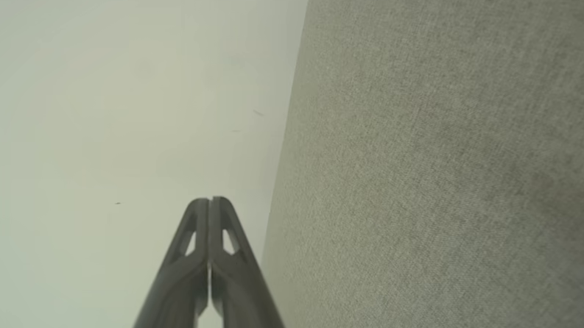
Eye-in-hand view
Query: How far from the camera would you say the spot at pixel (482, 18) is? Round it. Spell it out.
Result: Eighteen centimetres
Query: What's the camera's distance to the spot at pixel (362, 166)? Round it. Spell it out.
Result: Twenty-six centimetres
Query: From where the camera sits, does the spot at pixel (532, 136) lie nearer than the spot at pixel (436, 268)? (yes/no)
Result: Yes
